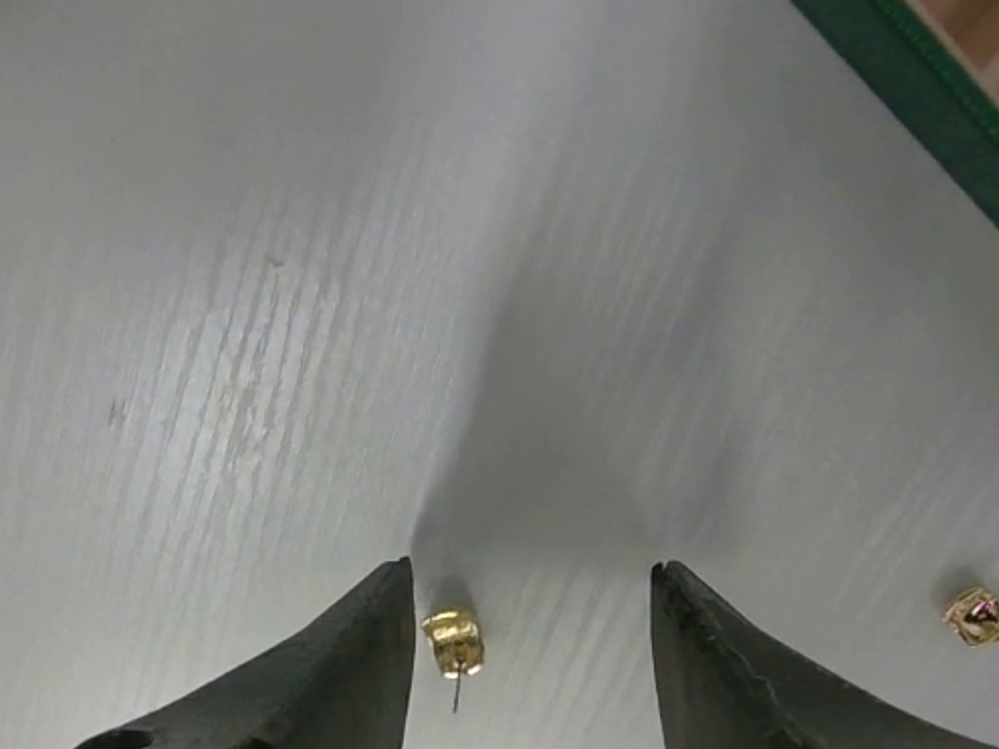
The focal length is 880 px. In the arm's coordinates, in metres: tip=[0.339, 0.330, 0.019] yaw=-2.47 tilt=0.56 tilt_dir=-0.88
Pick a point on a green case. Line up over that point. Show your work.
Green case: at (891, 47)
Going straight down, the gripper lands at: (530, 559)
Gap right in the picture ≈ 0.048 m
Gap up in the picture ≈ 0.080 m
Picture right, in the arm's axes = (cos(yaw), sin(yaw)) = (cos(-2.47), sin(-2.47)) = (-0.783, -0.622)
Picture up, in the arm's axes = (-sin(yaw), cos(yaw)) = (0.622, -0.783)
Move = gap right × picture right + gap up × picture up = 0.048 × (-0.783, -0.622) + 0.080 × (0.622, -0.783) = (0.012, -0.092) m
Target = tip + move = (0.339, 0.330) + (0.012, -0.092) = (0.351, 0.238) m
Distance to move = √(0.012² + (-0.092)²) = 0.093 m
Lined up before moving (within 0.02 m)? 0.093 ≥ 0.02, so no
